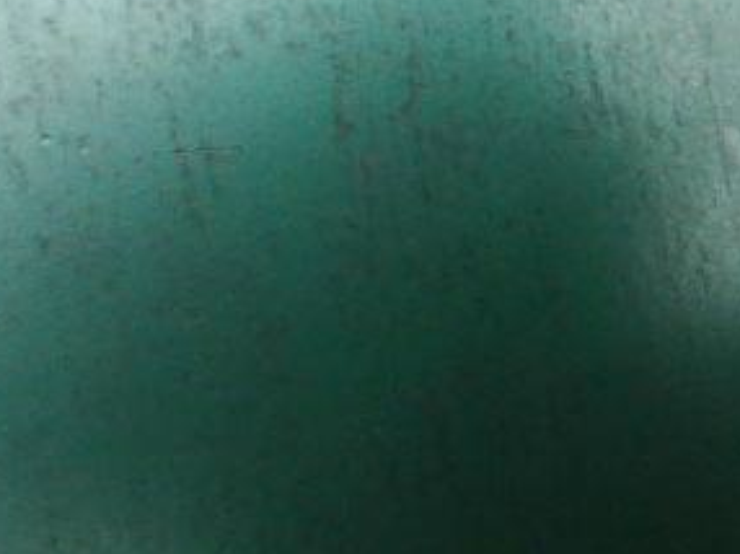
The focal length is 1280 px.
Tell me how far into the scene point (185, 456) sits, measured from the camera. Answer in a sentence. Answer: Point (185, 456) sits 34.0 cm from the camera.
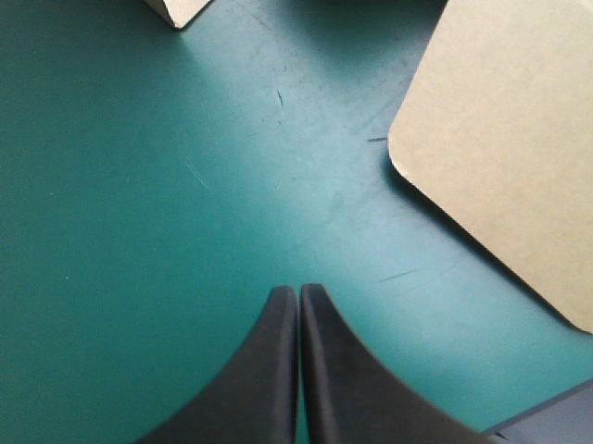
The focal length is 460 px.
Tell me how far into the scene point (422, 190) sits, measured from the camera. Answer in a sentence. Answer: Point (422, 190) sits 19.2 cm from the camera.
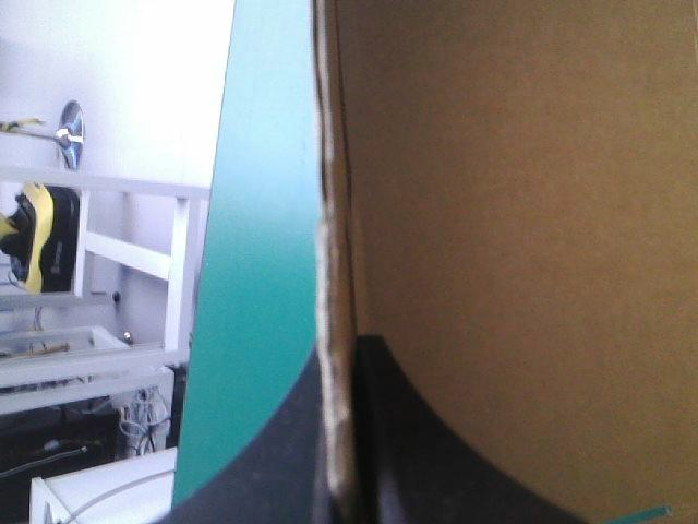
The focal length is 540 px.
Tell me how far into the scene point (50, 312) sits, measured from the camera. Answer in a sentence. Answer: Point (50, 312) sits 239.7 cm from the camera.
